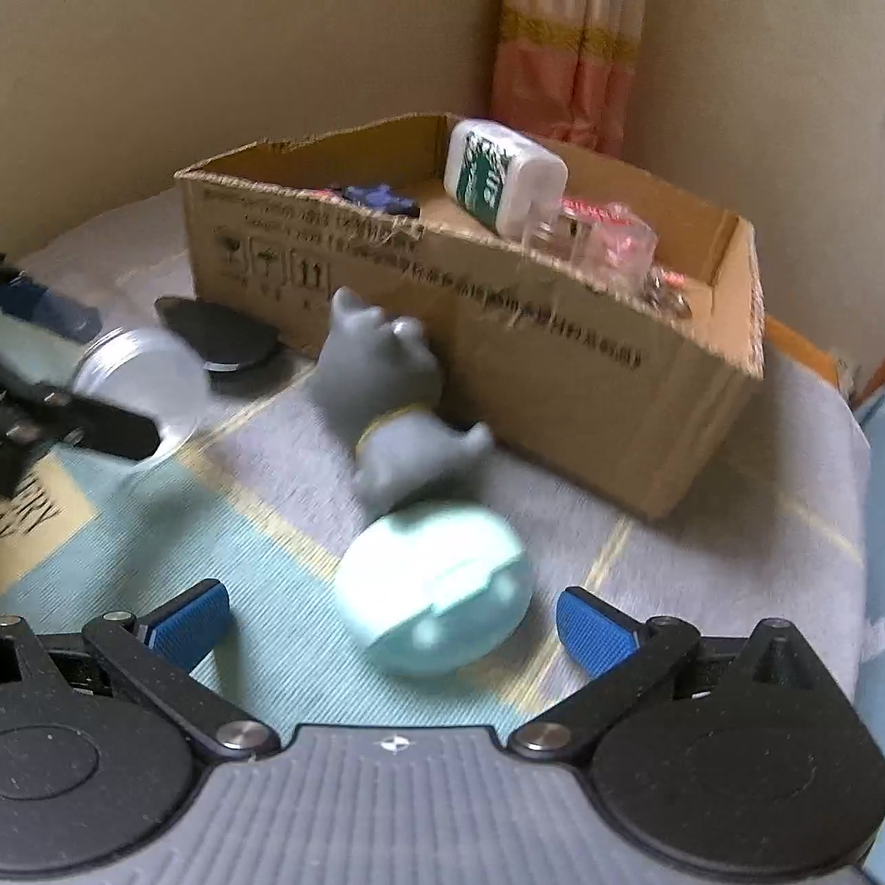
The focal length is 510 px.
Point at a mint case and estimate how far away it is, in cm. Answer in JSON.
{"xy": [433, 596], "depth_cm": 11.9}
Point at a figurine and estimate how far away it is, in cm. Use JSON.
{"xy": [391, 384], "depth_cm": 15.7}
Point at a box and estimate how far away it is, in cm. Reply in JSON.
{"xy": [549, 343], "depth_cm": 15.4}
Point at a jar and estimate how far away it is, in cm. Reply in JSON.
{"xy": [144, 384], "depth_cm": 15.8}
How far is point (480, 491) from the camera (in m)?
0.19
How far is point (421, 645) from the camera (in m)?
0.12
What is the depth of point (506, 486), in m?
0.19
